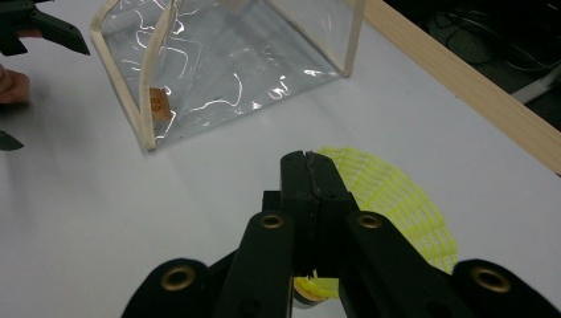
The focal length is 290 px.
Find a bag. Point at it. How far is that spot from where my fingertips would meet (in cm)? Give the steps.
Where the fingertips would meet: pixel (302, 175), depth ≈ 11.2 cm
Bag: pixel (207, 58), depth ≈ 35.0 cm
Ahead = object depth - fingertip depth = 35.0 - 11.2 = 23.8 cm
Right of the fingertips ≈ -9.8 cm
Down from the fingertips ≈ -12.8 cm
Straight-line distance = sqrt(ahead^2 + right^2 + down^2) = sqrt(23.8^2 + (-9.8)^2 + (-12.8)^2) = 28.7 cm
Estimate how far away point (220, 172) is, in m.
0.273
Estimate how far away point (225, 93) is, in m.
0.324
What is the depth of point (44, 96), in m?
0.307
